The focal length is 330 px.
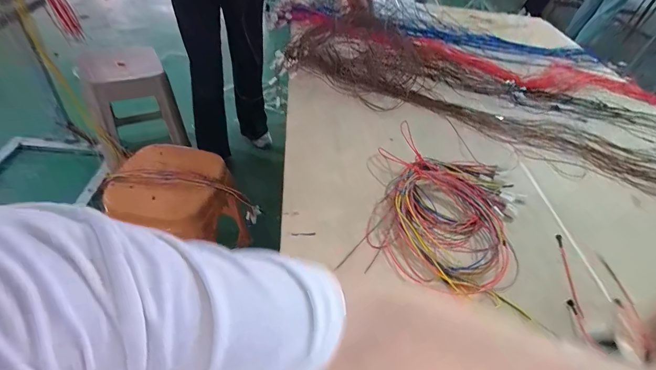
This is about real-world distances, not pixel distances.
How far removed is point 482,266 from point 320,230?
261 mm

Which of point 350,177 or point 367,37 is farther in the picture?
point 367,37

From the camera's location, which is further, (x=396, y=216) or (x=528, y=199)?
(x=528, y=199)

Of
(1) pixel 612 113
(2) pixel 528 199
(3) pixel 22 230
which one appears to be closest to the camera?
(3) pixel 22 230

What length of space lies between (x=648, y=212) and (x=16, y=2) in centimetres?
163.0

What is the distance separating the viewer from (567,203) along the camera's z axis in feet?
2.269

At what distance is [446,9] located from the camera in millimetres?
1420

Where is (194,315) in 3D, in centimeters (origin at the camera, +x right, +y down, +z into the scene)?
(-6.7, 6.6, 16.7)

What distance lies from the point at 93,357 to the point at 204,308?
0.049m

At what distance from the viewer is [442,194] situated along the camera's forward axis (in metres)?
0.628

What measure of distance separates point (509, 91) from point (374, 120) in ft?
1.621

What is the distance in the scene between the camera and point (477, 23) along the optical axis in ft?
4.845

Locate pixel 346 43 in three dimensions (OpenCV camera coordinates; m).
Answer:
(0.056, -0.425, 0.995)

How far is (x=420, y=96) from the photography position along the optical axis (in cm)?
87.0

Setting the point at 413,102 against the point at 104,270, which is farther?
the point at 413,102

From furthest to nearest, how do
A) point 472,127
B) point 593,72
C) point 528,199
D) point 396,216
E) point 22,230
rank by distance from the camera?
1. point 593,72
2. point 472,127
3. point 528,199
4. point 396,216
5. point 22,230

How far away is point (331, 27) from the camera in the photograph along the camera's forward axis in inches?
38.19

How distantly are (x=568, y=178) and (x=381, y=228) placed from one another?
48.8cm

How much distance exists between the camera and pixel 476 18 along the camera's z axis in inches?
57.53

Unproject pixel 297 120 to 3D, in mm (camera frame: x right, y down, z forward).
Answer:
(-77, -162, 823)

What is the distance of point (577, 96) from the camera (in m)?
1.012

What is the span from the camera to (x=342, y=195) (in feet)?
2.023

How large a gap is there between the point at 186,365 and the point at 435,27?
1449mm
